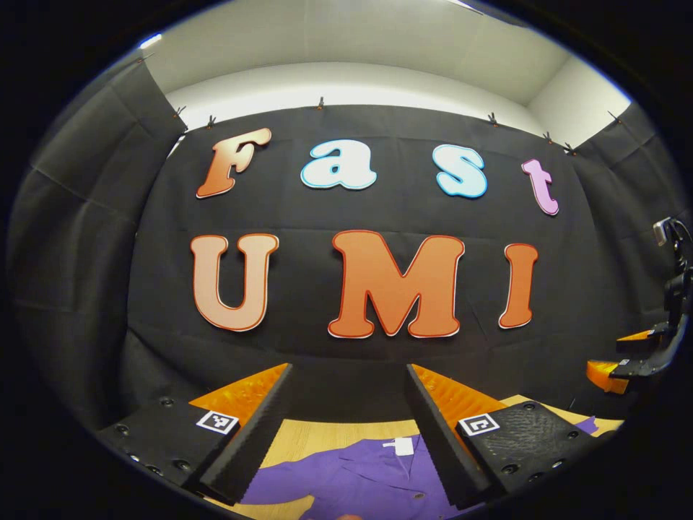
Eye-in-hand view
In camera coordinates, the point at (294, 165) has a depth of 29.3 in.
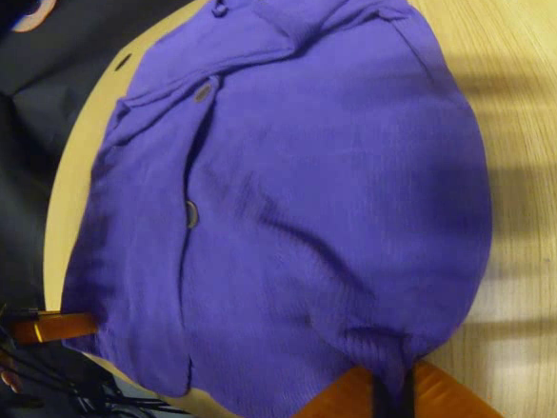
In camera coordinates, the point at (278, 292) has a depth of 6.5 in.
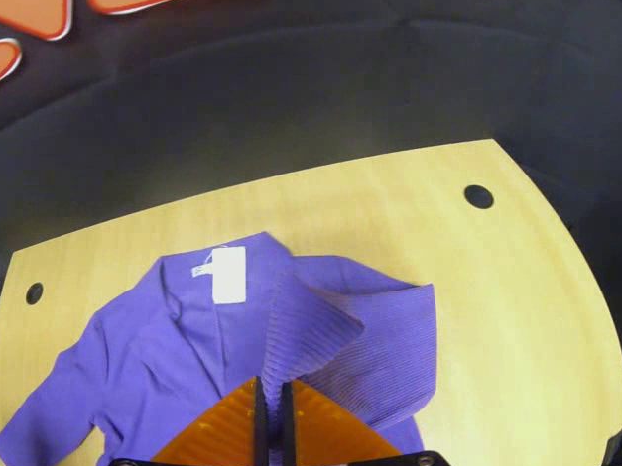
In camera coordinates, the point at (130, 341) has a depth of 14.0 in.
